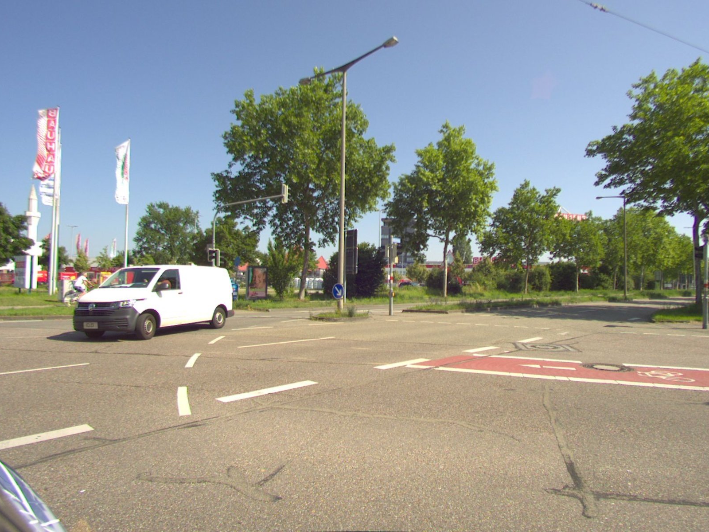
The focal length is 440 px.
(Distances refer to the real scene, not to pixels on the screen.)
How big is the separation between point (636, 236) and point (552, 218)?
29720 mm

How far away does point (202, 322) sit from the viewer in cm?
1342

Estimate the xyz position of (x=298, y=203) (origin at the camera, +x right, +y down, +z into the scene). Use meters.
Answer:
(-3.29, -3.58, 26.32)

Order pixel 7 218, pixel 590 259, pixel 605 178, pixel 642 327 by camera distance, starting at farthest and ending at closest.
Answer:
1. pixel 590 259
2. pixel 7 218
3. pixel 605 178
4. pixel 642 327

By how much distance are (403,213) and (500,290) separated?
88.4 feet

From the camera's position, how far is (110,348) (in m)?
10.7

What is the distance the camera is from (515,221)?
46.7 meters

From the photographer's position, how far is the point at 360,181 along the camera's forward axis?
28.3 metres

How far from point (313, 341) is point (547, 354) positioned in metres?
6.06

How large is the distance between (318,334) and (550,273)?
63.5 m

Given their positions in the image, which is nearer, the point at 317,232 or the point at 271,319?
the point at 271,319

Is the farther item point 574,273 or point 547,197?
point 574,273

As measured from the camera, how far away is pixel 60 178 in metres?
32.3

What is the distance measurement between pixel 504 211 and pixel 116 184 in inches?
1435

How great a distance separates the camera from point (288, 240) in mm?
30942

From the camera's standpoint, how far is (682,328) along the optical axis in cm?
1825

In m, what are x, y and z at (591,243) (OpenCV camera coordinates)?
(30.06, -2.75, 55.27)

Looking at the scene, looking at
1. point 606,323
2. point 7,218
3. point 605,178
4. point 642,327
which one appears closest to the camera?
point 642,327

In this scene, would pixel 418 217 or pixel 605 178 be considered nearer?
pixel 605 178

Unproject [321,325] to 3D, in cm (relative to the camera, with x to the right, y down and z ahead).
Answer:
(-121, 218, 1663)

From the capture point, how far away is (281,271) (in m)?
34.6

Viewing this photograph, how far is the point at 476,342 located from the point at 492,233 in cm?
3615

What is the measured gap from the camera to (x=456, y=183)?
35356 millimetres
